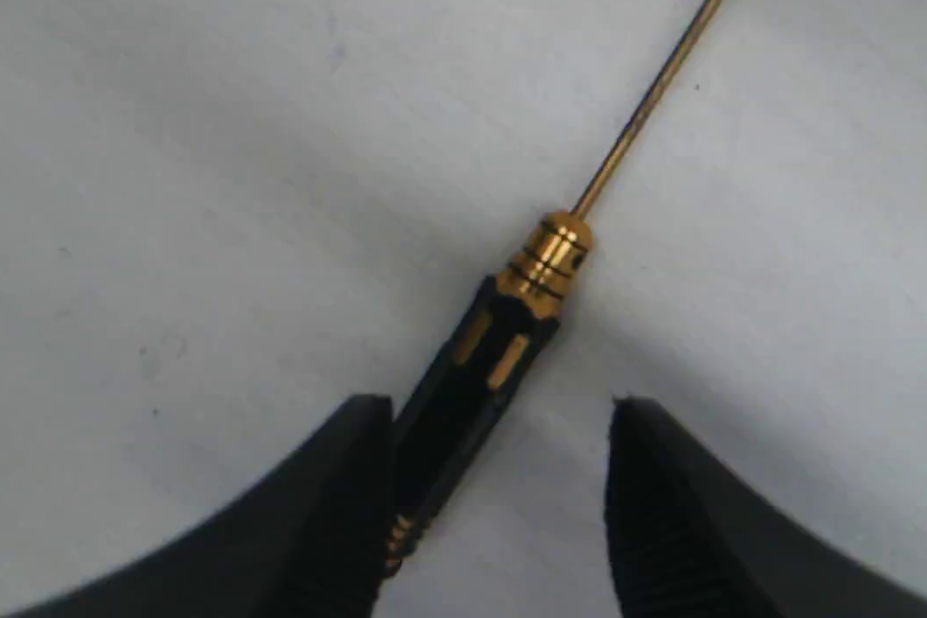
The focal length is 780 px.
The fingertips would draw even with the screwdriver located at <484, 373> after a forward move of 0.04 metres.
